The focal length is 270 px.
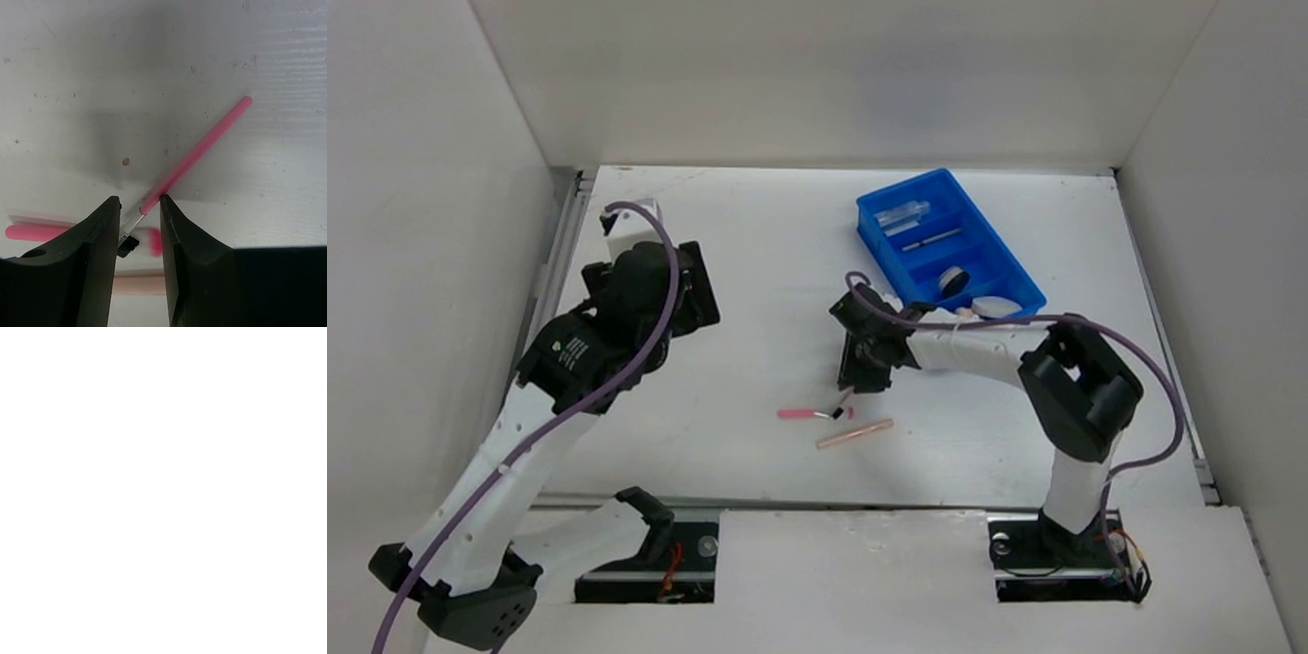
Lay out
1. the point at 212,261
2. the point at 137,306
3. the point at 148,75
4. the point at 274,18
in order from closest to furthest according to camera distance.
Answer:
1. the point at 212,261
2. the point at 274,18
3. the point at 148,75
4. the point at 137,306

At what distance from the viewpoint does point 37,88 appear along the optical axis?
132mm

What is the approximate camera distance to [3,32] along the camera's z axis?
0.12 meters

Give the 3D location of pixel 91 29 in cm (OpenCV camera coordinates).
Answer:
(-3.0, -5.6, 11.0)

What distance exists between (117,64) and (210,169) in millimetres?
66

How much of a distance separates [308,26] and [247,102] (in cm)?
3.2

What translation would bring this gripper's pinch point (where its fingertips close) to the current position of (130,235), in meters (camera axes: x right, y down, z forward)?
(-0.009, 0.027, 0.028)

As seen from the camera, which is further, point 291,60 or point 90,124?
point 90,124

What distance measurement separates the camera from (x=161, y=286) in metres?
0.19

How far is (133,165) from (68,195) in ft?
0.18

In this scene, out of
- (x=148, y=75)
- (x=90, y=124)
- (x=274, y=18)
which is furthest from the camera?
(x=90, y=124)

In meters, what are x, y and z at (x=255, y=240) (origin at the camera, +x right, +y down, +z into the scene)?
(0.051, 0.043, 0.153)

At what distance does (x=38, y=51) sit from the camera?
121 millimetres

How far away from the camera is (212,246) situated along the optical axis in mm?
78

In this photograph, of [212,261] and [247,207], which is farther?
[247,207]

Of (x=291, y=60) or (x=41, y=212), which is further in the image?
(x=41, y=212)

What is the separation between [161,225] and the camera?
0.503 ft

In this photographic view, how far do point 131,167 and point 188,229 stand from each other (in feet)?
0.20

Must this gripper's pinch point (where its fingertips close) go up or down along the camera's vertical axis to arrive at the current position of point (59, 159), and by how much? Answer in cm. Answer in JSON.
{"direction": "up", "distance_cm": 2.3}

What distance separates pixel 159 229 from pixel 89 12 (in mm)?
122

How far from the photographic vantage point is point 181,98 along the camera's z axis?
0.387 feet

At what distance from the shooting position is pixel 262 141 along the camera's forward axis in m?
0.12

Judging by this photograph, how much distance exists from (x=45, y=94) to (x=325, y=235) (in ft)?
0.52

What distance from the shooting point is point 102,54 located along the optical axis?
115 millimetres

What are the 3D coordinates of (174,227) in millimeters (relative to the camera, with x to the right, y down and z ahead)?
(4, 23, 96)

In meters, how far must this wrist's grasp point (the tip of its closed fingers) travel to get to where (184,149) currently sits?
0.04

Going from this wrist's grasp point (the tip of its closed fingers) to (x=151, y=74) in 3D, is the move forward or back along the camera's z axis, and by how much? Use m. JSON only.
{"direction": "back", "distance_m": 0.033}
